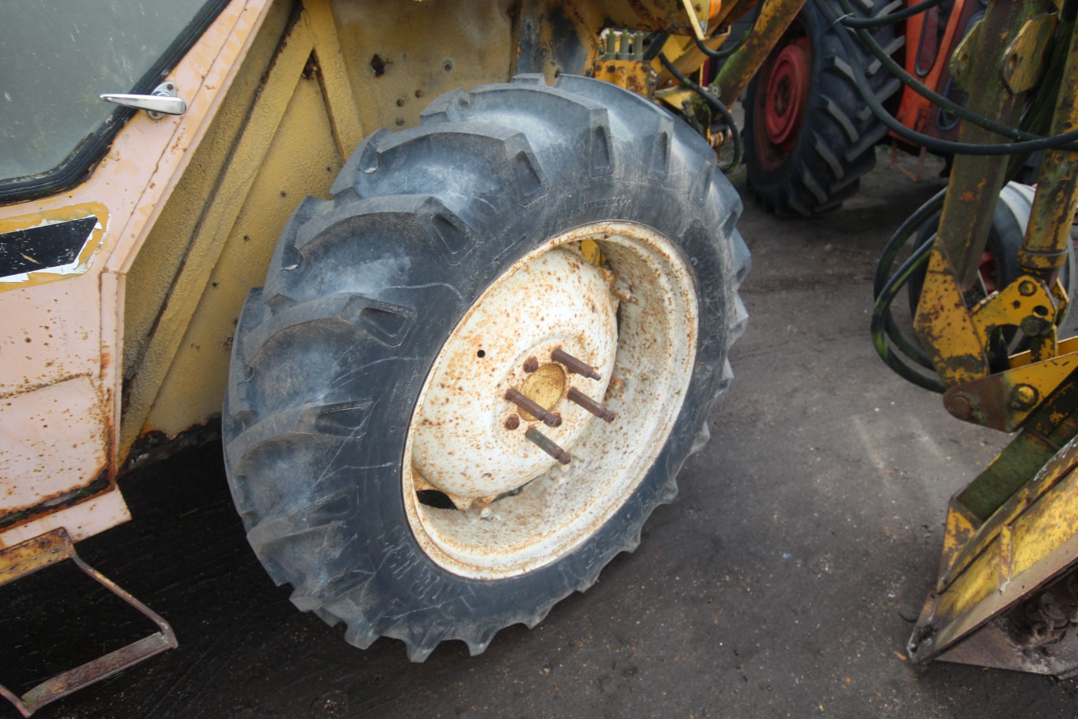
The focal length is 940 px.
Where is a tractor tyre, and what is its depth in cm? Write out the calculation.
Location: (468, 329)
Edges: (309, 609), (658, 109)
Size in pixels = √((658 − 309)² + (609 − 109)²) = 610 px
Physical size ≈ 118.0 cm
Distance from the camera = focal length × physical size / size in pixels = 940 × 118.0 / 610 = 181.8 cm
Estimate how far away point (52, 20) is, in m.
1.380
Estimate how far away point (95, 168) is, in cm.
141.8
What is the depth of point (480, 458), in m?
1.999
